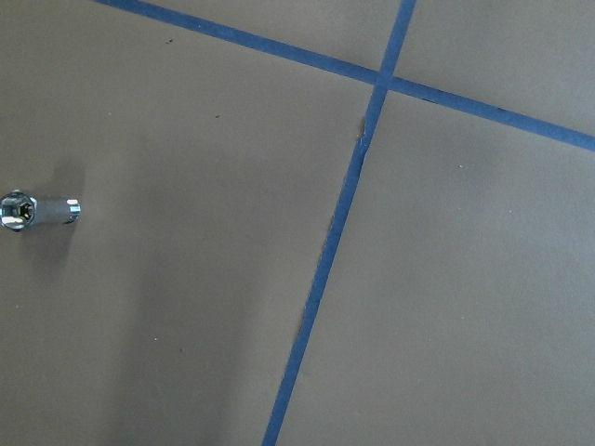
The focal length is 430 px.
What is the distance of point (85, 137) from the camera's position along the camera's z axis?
32.2 cm

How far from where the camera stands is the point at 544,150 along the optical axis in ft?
1.03

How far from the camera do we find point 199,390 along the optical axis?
329 mm

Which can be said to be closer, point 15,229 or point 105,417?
point 15,229

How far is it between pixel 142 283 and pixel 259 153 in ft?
0.43

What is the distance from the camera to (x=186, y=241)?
32.4 centimetres

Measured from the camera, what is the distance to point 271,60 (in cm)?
31.7

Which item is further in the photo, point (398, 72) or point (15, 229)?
point (398, 72)

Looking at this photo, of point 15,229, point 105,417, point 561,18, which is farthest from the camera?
point 105,417

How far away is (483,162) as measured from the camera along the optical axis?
0.32m

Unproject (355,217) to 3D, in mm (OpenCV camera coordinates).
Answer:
(42, -3, 320)

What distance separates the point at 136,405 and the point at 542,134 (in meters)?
0.37

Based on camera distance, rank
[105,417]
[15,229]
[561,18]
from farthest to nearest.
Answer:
[105,417], [561,18], [15,229]

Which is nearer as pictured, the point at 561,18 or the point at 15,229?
the point at 15,229

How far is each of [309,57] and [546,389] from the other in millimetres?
306

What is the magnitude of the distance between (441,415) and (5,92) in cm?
41.0

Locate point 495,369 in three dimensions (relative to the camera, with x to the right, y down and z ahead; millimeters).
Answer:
(148, 111, 323)

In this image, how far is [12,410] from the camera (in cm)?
33.3

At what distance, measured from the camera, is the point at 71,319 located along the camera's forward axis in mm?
328

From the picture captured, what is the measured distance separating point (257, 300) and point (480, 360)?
0.570 ft

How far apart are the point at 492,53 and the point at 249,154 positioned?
19.2 centimetres

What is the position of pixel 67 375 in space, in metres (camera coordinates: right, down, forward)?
(-0.178, 0.119, 0.330)

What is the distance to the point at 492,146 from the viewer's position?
0.32 metres
